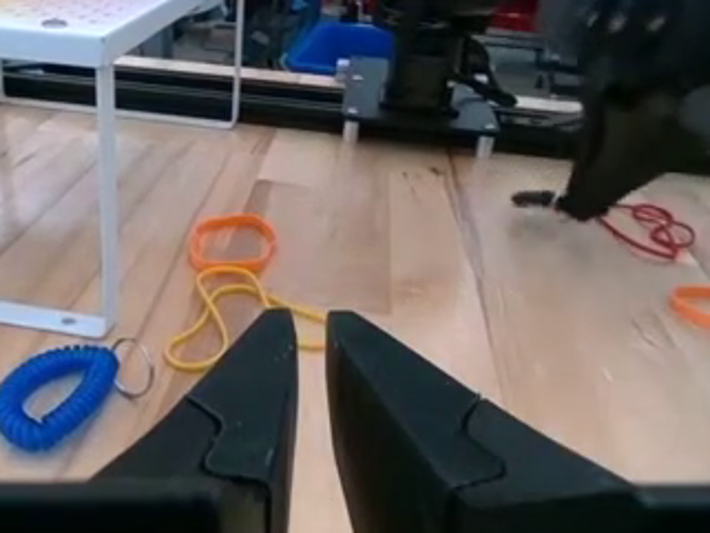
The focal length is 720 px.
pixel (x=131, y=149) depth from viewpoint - 51 cm
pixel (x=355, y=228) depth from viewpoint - 44 cm
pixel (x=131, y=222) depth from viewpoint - 42 cm
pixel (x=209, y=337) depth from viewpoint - 33 cm
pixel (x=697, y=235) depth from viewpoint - 50 cm
